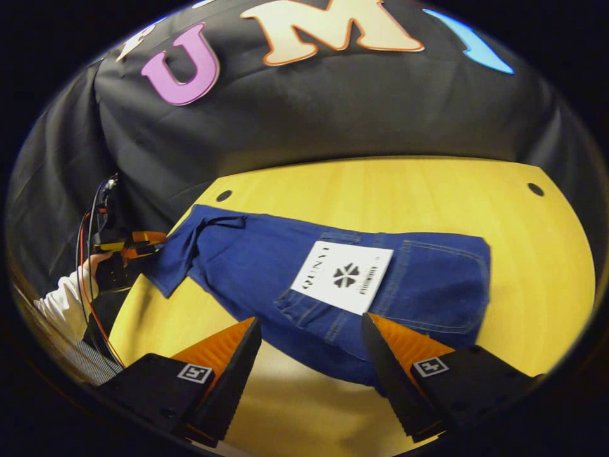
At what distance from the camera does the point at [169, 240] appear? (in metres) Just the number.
0.422
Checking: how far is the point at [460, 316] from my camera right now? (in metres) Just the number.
0.140
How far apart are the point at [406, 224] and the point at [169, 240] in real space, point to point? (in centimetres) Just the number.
52.2
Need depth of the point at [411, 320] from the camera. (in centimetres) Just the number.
16.0
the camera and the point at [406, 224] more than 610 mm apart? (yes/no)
no
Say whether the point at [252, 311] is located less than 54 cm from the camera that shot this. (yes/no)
yes
